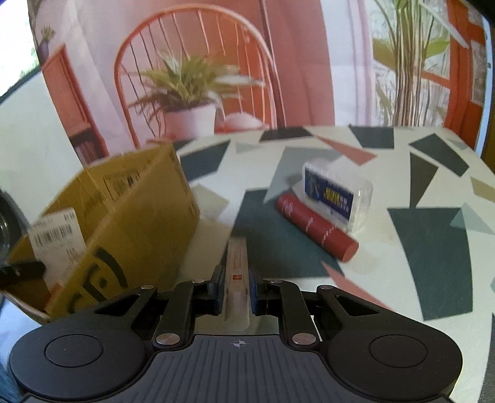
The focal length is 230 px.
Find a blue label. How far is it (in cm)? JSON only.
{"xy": [335, 193], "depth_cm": 21.1}
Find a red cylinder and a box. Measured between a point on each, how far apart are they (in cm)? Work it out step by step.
Red cylinder: pixel (318, 226), depth ≈ 21.3 cm
Box: pixel (129, 223), depth ≈ 16.4 cm
Offset across the image ≈ 16.0 cm
Depth offset = 21.3 - 16.4 = 4.9 cm
Total distance = √(offset across the image² + depth offset²) = √(16.0² + 4.9²) = 16.7 cm
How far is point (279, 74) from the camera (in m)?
0.402
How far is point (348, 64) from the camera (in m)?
0.344
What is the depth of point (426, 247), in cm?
17.8
